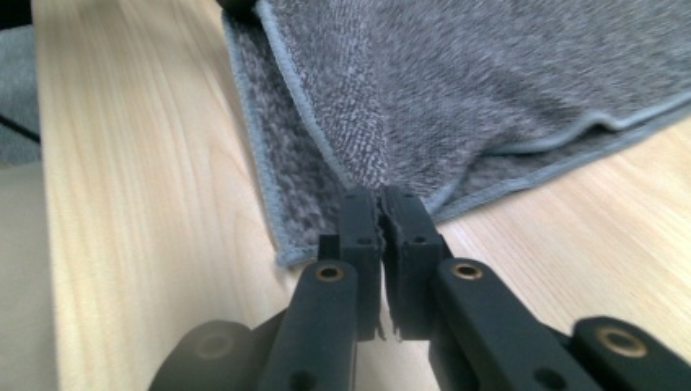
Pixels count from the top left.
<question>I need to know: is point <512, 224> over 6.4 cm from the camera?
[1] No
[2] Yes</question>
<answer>2</answer>
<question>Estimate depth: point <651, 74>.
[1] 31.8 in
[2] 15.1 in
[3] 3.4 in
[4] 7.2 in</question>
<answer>4</answer>
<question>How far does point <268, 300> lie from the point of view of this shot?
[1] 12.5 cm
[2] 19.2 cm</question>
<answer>1</answer>
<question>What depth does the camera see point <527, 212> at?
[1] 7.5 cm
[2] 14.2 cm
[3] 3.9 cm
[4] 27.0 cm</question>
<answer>2</answer>
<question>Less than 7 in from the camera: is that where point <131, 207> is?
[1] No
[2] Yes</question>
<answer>2</answer>
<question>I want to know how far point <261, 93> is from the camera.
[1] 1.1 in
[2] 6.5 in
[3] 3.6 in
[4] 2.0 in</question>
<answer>2</answer>
